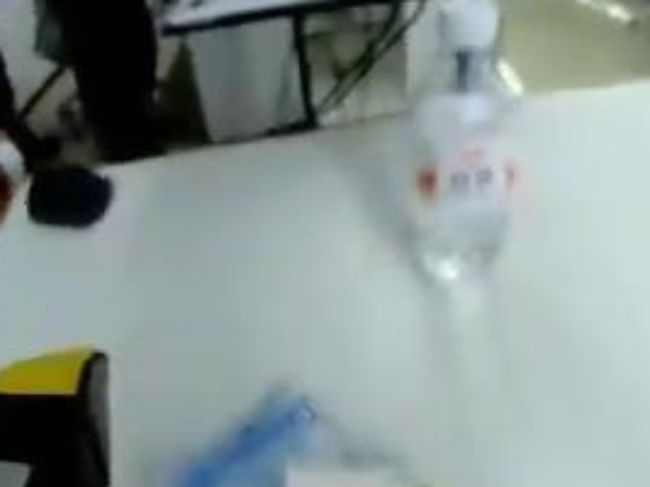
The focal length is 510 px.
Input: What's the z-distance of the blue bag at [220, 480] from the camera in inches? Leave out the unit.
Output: 9.3
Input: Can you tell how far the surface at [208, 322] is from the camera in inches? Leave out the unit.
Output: 13.1
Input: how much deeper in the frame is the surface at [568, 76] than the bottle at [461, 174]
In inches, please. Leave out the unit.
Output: 74.9
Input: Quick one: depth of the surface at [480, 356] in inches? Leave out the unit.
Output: 11.3
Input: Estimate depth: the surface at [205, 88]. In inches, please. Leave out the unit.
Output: 71.4
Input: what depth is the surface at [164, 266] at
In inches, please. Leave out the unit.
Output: 14.9
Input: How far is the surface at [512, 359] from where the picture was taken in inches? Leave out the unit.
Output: 11.1
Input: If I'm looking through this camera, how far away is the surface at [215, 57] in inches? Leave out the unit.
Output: 67.2
